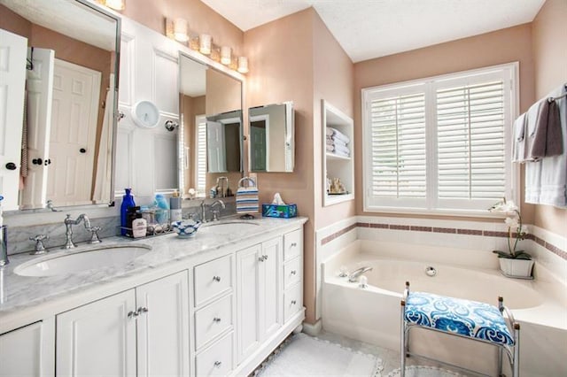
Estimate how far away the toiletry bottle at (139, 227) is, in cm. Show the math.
Edge pixels: (139, 217), (139, 238)
Physical size ≈ 11.2 cm
Apparent size = 238 − 217 = 21 px
Focal length ≈ 270 px
Depth = focal length × physical size ÷ apparent size = 270 × 11.2 ÷ 21 = 144.0 cm
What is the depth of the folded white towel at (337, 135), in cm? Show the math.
Edge pixels: (326, 130), (349, 139)
Physical size ≈ 24.6 cm
Apparent size = √((349 − 326)² + (139 − 130)²) = 25 px
Depth = focal length × physical size ÷ apparent size = 270 × 24.6 ÷ 25 = 265.7 cm
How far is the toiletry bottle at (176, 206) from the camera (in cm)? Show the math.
Edge pixels: (174, 191), (176, 221)
Physical size ≈ 19.8 cm
Apparent size = √((176 − 174)² + (221 − 191)²) = 30 px
Depth = focal length × physical size ÷ apparent size = 270 × 19.8 ÷ 30 = 178.2 cm
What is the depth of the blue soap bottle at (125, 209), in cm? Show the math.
Edge pixels: (131, 189), (121, 235)
Physical size ≈ 26.3 cm
Apparent size = √((131 − 121)² + (235 − 189)²) = 47 px
Depth = focal length × physical size ÷ apparent size = 270 × 26.3 ÷ 47 = 151.1 cm
